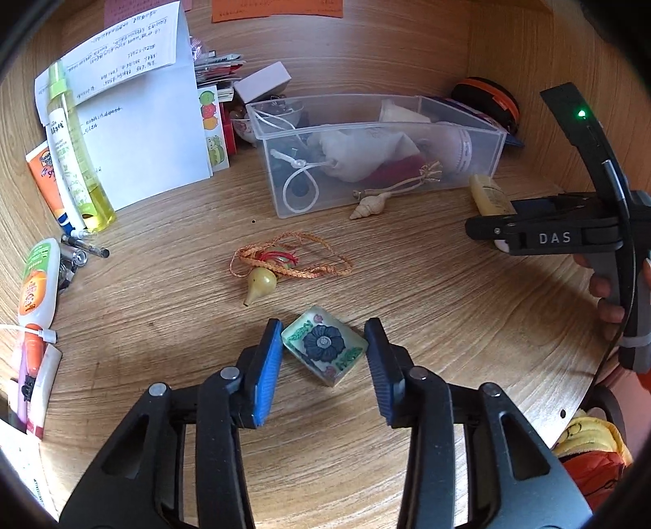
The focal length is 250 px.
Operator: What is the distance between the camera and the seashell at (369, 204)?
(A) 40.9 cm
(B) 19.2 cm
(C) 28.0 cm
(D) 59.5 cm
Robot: B
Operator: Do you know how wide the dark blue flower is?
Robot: 1.9 cm
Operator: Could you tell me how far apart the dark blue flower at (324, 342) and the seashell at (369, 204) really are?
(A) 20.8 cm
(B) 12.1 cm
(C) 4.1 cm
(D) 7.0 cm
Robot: B
